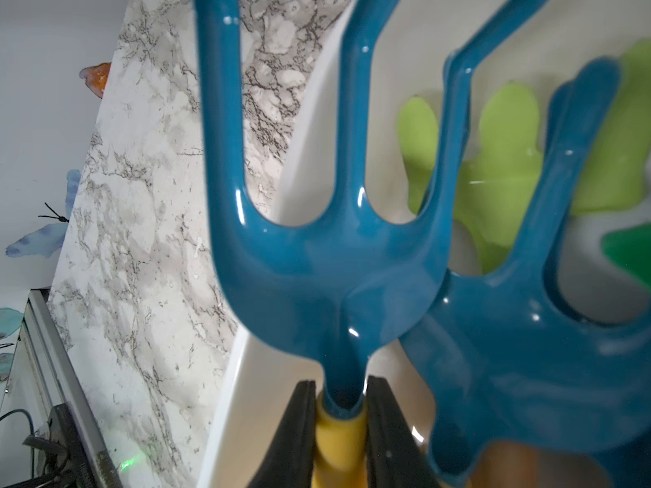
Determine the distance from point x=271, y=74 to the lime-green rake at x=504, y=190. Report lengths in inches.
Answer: Just about 6.0 inches.
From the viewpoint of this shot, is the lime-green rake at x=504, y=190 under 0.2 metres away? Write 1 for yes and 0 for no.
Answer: 1
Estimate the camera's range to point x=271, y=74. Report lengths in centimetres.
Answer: It's 17.6 centimetres away.
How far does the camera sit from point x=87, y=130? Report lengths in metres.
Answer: I'd estimate 0.395 metres.
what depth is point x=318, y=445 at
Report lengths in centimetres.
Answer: Roughly 7.8 centimetres from the viewpoint.
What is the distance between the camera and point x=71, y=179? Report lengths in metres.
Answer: It's about 0.409 metres away.
